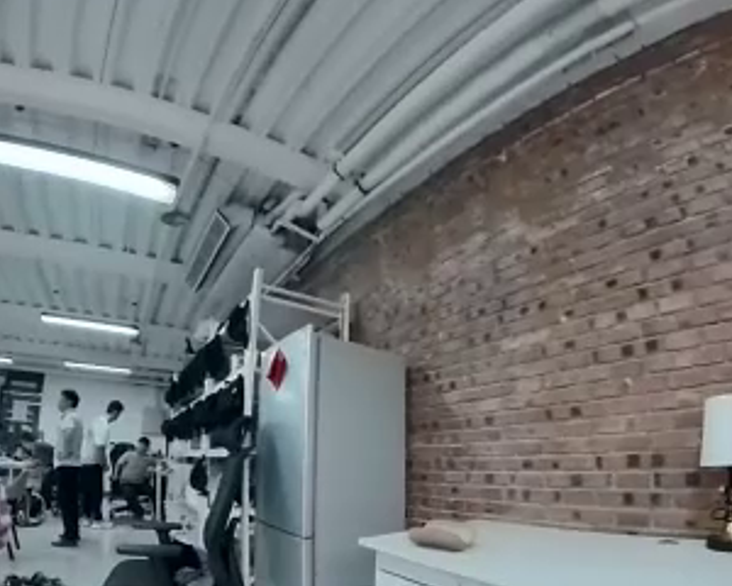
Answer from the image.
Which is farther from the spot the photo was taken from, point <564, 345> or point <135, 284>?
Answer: Point <135, 284>.
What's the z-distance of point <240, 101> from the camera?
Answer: 211 centimetres.
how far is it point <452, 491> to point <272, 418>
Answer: 87 centimetres.
